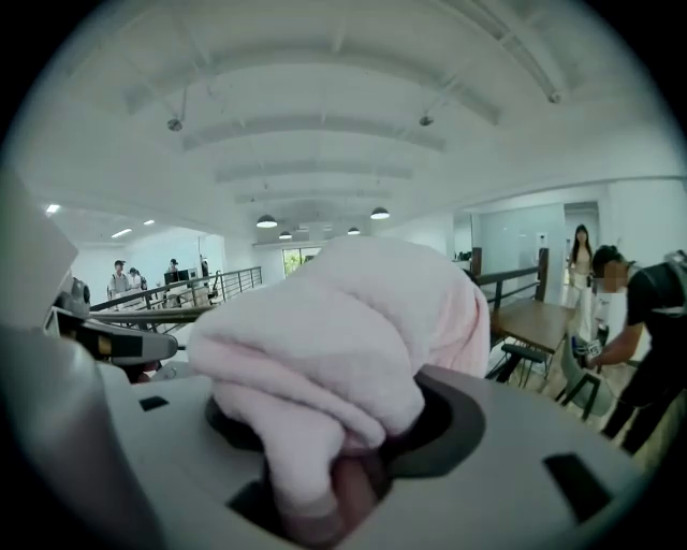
greater camera distance (the point at (279,162), the point at (420,172)):
point at (420,172)
the point at (436,179) distance from viewpoint (m):
3.48
the point at (279,162) ↔ the point at (295,138) distance (m):
0.88
the point at (253,217) depth estimate (m):
5.52
closest between the point at (295,138) and the point at (435,243):
point at (295,138)
the point at (310,191) distance from viewpoint (m):
4.73
the point at (435,243) to the point at (420,172) straight line (m):
2.10
